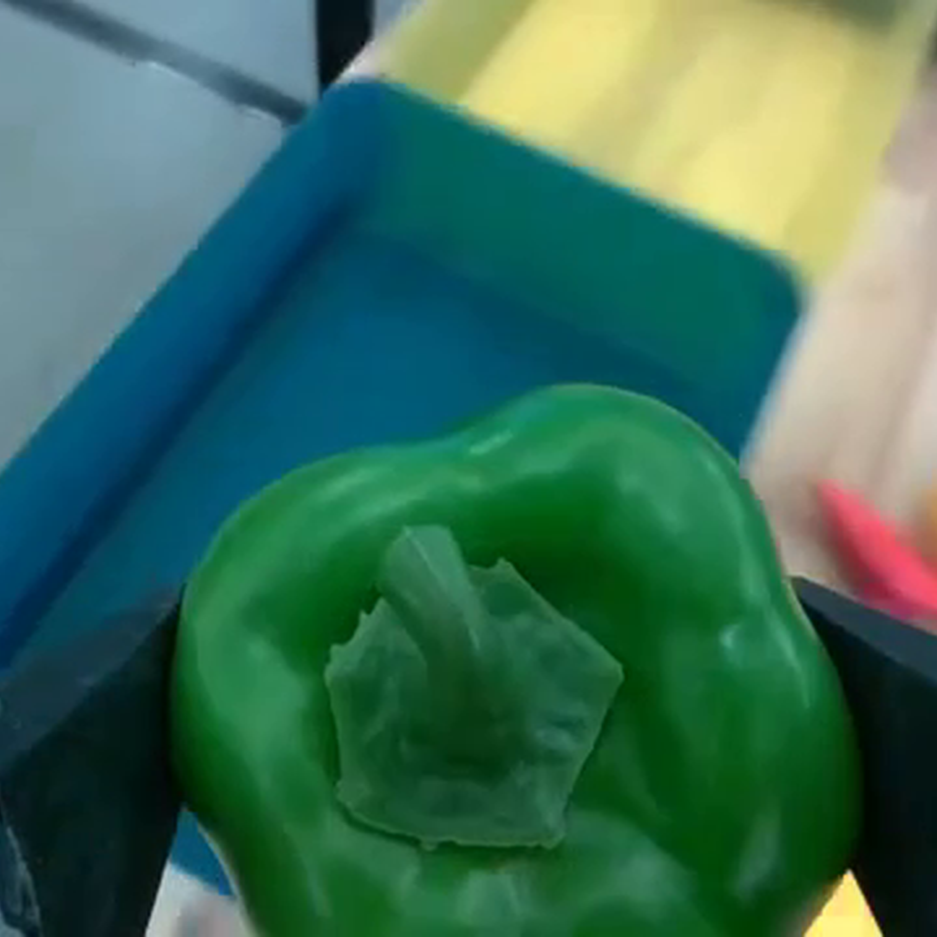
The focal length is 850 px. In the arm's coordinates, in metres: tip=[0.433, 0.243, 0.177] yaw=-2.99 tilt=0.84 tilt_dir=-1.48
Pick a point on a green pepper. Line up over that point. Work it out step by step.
Green pepper: pixel (516, 704)
Spot straight below the gripper: (492, 624)
Gap right in the image ≈ -0.001 m
Gap up in the image ≈ -0.016 m
Image right, in the arm's axes = (cos(yaw), sin(yaw)) = (cos(-2.99), sin(-2.99)) = (-0.989, -0.151)
Image up, in the arm's axes = (-sin(yaw), cos(yaw)) = (0.151, -0.989)
Move = gap right × image right + gap up × image up = -0.001 × (-0.989, -0.151) + (-0.016) × (0.151, -0.989) = (-0.001, 0.016) m
Target = tip + move = (0.433, 0.243) + (-0.001, 0.016) = (0.432, 0.259) m
Length of the move = √((-0.001)² + 0.016²) = 0.016 m
Lined up before moving (within 0.02 m)? 0.016 < 0.02, so yes
